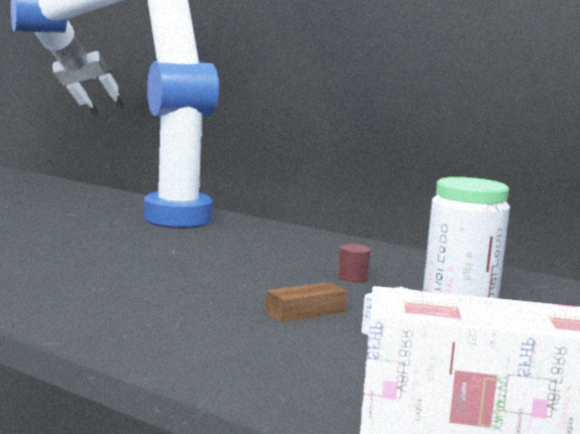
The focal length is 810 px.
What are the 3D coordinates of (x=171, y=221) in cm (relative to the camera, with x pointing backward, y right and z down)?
(-108.3, -15.8, 0.5)

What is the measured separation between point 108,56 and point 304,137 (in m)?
0.454

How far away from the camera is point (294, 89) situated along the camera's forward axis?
1.331 meters

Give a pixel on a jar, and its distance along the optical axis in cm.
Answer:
(467, 238), 80.0 cm

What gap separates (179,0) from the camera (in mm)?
1112

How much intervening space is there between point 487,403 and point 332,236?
0.615 m

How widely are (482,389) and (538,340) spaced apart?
0.143ft

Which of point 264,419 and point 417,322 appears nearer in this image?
point 417,322

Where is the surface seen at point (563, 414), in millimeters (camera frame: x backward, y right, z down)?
(-492, 160, 116)

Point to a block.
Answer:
(306,301)

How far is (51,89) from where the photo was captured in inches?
64.01

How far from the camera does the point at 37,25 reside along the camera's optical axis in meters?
1.228

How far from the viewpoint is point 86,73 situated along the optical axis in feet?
4.531

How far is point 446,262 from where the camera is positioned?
813 millimetres

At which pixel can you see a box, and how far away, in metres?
(487, 382), 0.494 metres

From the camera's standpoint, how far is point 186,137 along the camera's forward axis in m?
1.080

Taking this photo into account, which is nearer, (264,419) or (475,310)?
(475,310)

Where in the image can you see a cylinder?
(353, 263)

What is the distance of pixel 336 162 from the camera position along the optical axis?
131.1 centimetres

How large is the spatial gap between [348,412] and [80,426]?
1.292m
